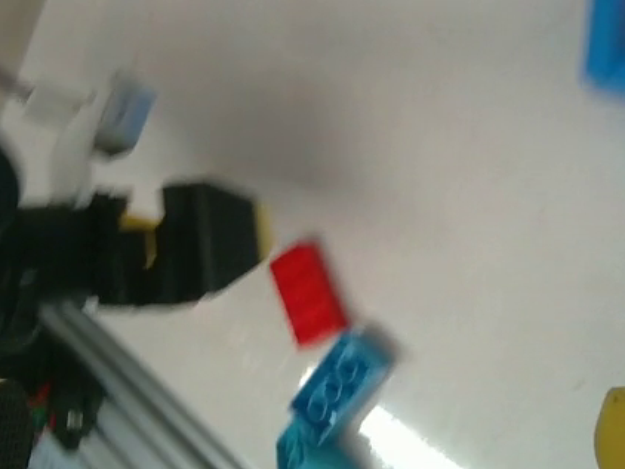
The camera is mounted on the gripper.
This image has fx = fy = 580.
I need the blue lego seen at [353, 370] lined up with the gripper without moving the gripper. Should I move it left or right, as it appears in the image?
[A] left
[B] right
A
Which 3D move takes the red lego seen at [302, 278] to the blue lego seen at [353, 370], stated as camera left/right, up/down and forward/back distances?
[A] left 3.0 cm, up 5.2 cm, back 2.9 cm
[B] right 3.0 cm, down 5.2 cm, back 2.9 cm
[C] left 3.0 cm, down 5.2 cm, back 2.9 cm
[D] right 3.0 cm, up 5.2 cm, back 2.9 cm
B
